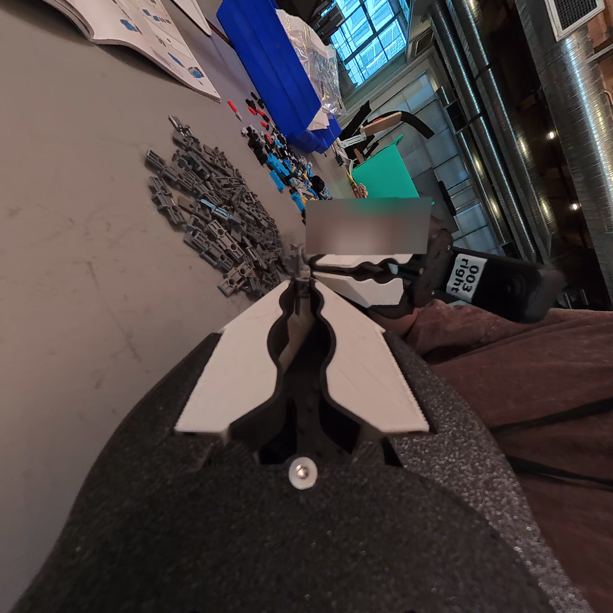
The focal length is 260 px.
Compute the depth difference, the blue plastic bin @ column 275, row 73 minus the grey table @ column 66, row 265. Answer: Around 0.386 m
Is the surface at column 186, row 499 further back in the scene than the surface at column 420, row 12? (Y/N) Answer: N
Need the camera-distance difference: the surface at column 525, row 454 minus the surface at column 288, row 406. Answer: Around 0.051 m
Distance of the surface at column 569, row 525 from the lens? Answer: Around 0.194 m
Depth of the surface at column 70, row 44 minus depth of the surface at column 363, row 558? Answer: Around 0.144 m
